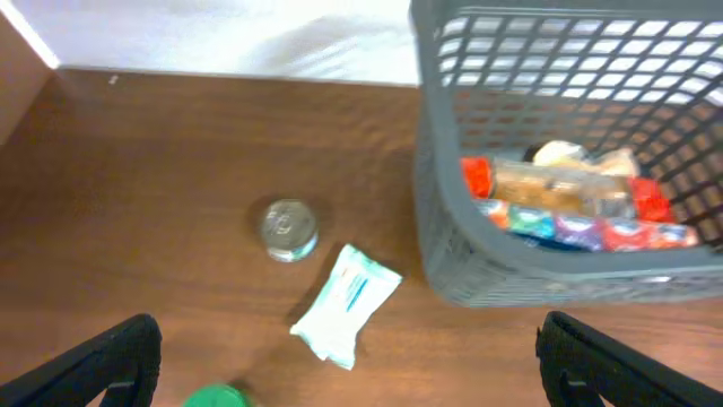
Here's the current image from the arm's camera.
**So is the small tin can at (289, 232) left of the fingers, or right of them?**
Left

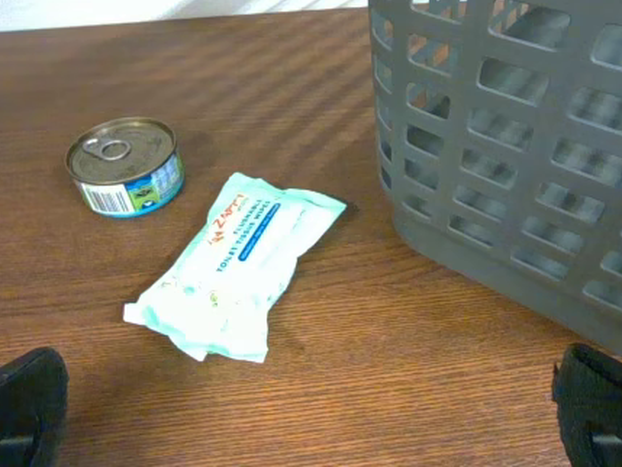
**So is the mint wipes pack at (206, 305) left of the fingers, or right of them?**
Left

